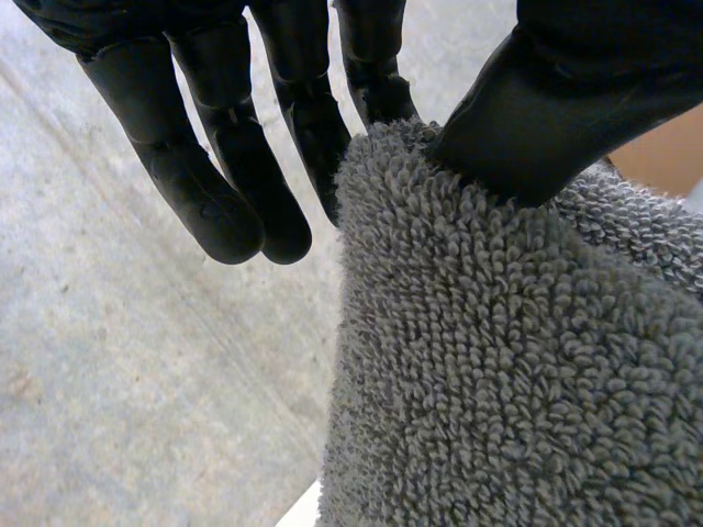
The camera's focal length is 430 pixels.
Q: Range to the spot at pixel (250, 508)?
A: 67.5 cm B: 105.5 cm
A: A: 67.5 cm
Q: How far off is the spot at pixel (465, 56) from whoever took this picture?
A: 203.5 cm B: 111.1 cm C: 60.6 cm D: 33.1 cm
A: B: 111.1 cm
Q: How far would I have to move to get from the spot at pixel (465, 56) to the spot at pixel (204, 210) in a straight line?
A: 117.8 cm B: 73.0 cm
A: A: 117.8 cm
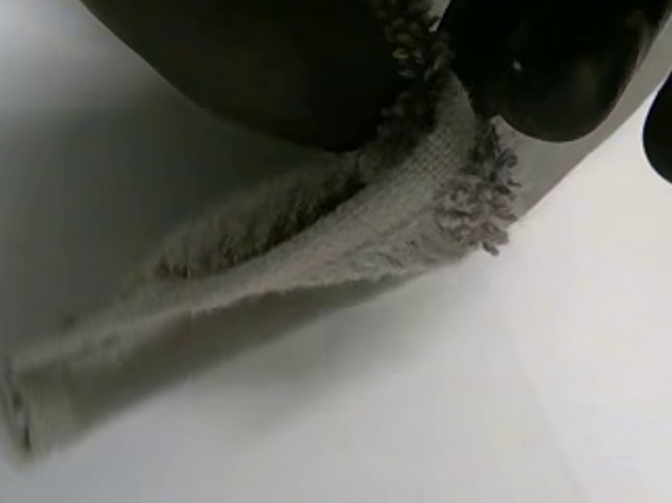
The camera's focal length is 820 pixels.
Q: Range to the spot at pixel (125, 65)?
A: 19.5 cm B: 12.5 cm C: 8.1 cm D: 5.2 cm
A: A: 19.5 cm
Q: How far off is the spot at pixel (57, 46) from whoever took this picture?
A: 40.8 cm B: 18.8 cm
A: B: 18.8 cm
Q: How far would I have to move to get from the spot at pixel (533, 267) to the spot at pixel (612, 188) in a straight line?
A: 11.0 cm B: 6.8 cm C: 4.2 cm
A: B: 6.8 cm
